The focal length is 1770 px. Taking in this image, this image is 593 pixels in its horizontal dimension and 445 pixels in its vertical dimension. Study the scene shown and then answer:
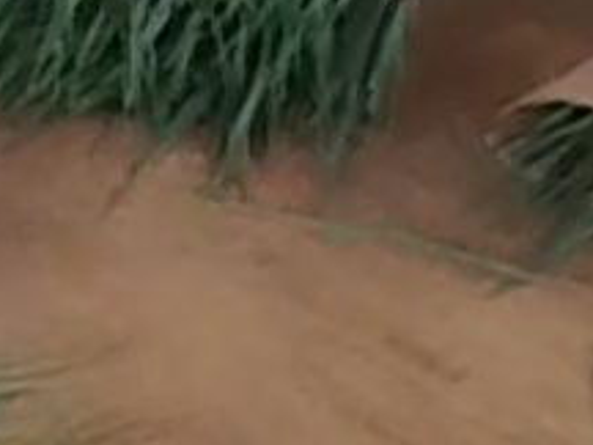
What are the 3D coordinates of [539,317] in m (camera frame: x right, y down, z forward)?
(0.160, 0.063, 1.200)

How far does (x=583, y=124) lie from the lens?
1324 millimetres

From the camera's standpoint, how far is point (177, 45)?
1.386m

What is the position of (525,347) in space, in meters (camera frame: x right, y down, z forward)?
(0.145, 0.080, 1.150)

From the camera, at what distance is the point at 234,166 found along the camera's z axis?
1308 mm

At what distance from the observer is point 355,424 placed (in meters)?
1.052

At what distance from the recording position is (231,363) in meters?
1.106

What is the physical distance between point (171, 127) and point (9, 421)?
516mm

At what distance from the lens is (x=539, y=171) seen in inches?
52.52

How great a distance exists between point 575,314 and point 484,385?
0.135m

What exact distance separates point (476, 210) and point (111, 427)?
418 millimetres

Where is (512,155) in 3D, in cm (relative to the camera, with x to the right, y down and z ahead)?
(15.7, -4.9, 133.3)

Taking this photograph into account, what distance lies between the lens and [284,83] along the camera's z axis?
1386 millimetres

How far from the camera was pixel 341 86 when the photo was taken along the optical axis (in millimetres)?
1359

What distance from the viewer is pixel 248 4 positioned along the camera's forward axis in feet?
4.699

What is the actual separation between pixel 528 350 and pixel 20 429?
1.125 ft
